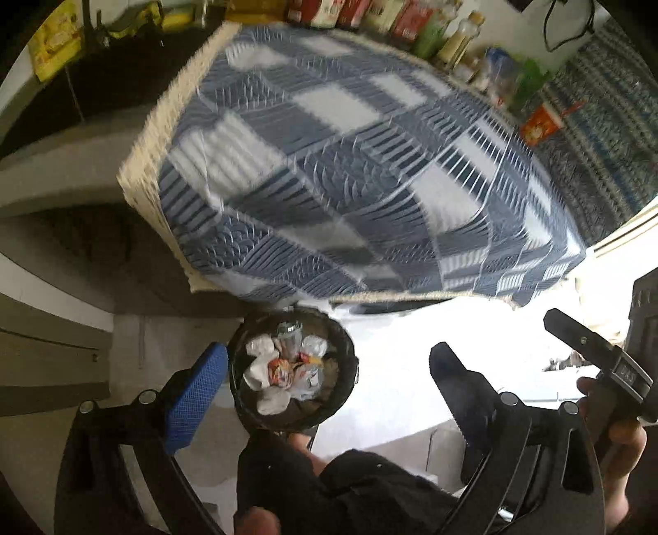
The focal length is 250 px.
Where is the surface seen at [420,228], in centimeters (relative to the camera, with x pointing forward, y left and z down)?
(24.4, -9.2, -4.7)

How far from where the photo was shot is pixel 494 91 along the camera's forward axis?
1.433ft

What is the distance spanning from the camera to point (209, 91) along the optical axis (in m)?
0.184

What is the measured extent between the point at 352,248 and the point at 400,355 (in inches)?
36.09

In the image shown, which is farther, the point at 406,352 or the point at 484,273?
the point at 406,352

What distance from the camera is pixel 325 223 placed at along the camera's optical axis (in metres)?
0.229

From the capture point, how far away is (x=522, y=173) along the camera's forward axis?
0.347 meters

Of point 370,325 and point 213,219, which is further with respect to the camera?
point 370,325

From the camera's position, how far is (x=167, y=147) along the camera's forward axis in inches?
5.94

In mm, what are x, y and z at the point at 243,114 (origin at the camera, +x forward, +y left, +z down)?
(183, 77, -143)

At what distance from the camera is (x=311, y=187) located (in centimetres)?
18.5

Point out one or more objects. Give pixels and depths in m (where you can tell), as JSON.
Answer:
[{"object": "clear plastic bottle", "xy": [290, 336]}, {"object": "round black trash bin", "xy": [246, 416], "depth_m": 0.389}]

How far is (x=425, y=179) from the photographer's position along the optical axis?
22.6cm

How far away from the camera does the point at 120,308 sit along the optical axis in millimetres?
754

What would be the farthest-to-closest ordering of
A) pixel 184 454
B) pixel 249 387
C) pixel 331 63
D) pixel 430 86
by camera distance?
pixel 184 454
pixel 249 387
pixel 430 86
pixel 331 63

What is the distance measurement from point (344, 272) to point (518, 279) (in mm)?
470

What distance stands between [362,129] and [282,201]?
4.58 inches

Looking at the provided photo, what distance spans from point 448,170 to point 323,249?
0.577ft
